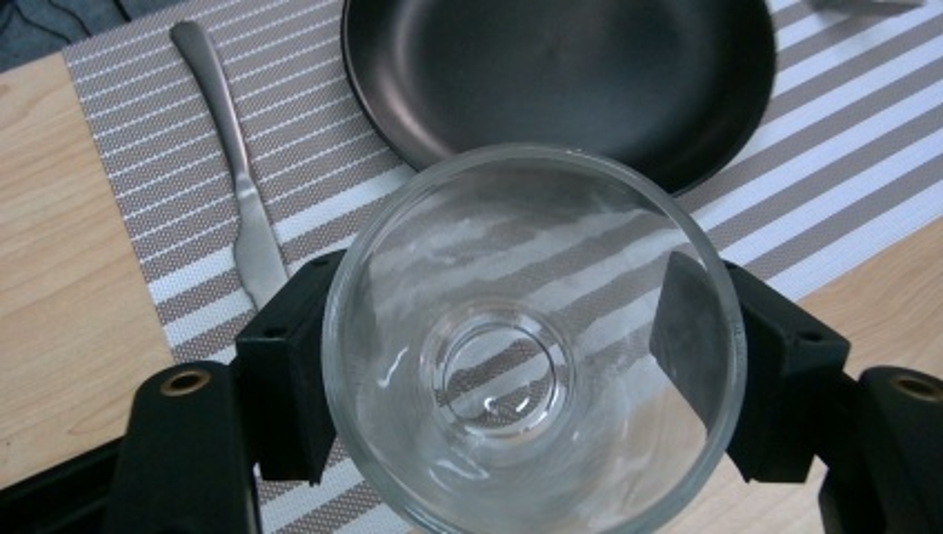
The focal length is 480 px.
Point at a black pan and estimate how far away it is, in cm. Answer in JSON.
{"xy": [630, 81], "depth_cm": 24.7}
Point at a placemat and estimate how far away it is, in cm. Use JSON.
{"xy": [830, 188], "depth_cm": 23.8}
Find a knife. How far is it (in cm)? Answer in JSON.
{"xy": [261, 265], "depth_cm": 22.3}
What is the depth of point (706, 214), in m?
0.234
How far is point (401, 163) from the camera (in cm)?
24.1
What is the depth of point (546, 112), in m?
0.242
